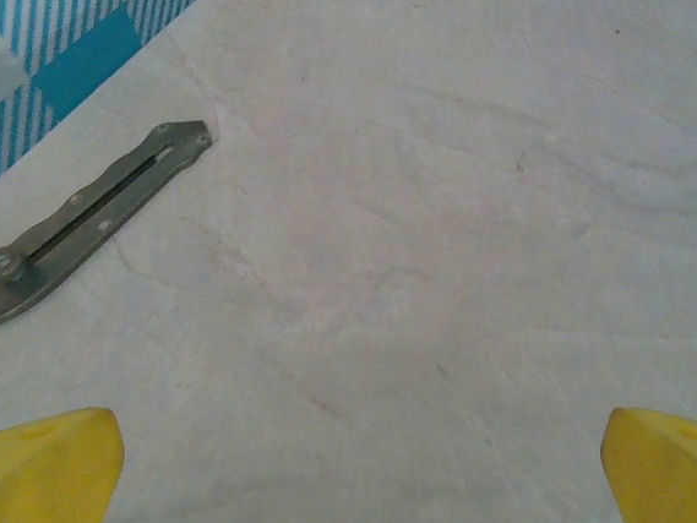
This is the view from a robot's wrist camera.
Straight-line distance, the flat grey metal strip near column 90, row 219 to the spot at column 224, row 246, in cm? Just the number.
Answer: 6.0
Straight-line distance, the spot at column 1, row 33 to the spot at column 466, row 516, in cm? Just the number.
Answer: 32.4
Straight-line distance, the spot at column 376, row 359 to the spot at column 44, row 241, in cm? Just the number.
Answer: 14.5
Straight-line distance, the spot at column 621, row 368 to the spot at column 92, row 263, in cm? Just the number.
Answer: 21.0
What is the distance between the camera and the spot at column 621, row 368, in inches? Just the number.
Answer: 6.7
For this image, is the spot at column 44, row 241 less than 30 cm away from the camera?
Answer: yes
